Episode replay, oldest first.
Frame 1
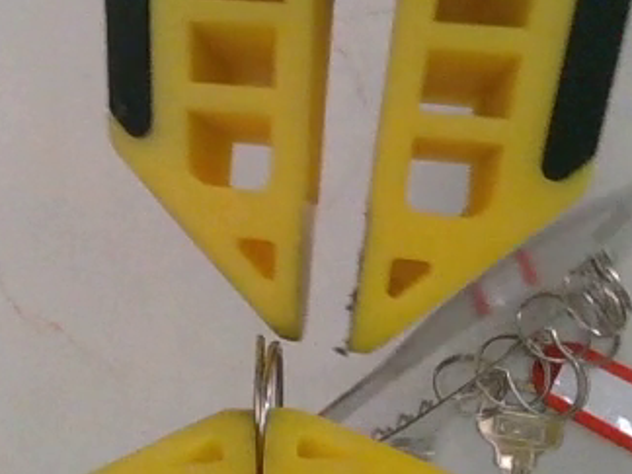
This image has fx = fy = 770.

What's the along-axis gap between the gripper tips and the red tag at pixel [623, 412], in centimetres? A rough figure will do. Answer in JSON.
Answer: {"answer_cm": 10}
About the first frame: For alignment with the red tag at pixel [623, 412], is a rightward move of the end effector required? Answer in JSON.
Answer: {"answer": true}
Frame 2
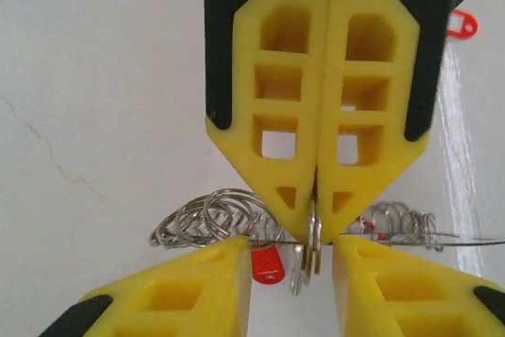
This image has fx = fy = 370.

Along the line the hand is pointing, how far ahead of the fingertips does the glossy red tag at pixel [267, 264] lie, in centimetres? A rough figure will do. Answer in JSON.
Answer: {"answer_cm": 11}
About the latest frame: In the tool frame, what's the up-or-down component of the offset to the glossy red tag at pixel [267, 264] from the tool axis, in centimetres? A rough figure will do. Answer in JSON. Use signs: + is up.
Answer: {"up_cm": -12}
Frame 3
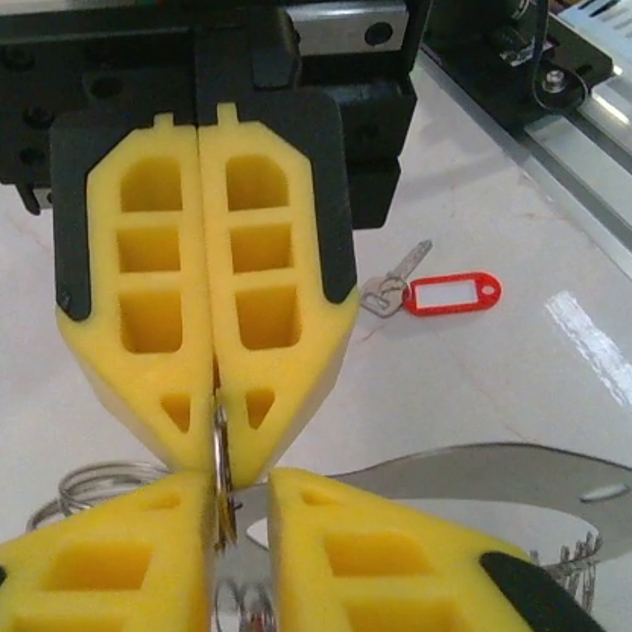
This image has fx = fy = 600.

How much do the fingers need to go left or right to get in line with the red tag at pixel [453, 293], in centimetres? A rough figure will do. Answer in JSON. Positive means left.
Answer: {"left_cm": -11}
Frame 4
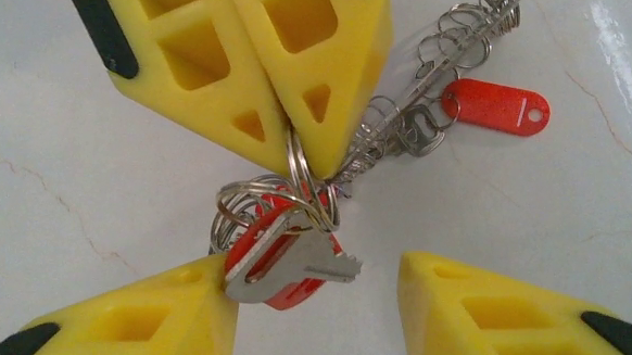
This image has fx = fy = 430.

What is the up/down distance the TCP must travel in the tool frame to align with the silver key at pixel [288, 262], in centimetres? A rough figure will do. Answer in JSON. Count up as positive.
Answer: {"up_cm": 1}
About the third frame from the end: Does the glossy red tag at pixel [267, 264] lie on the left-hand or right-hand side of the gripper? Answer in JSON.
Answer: {"answer": "left"}
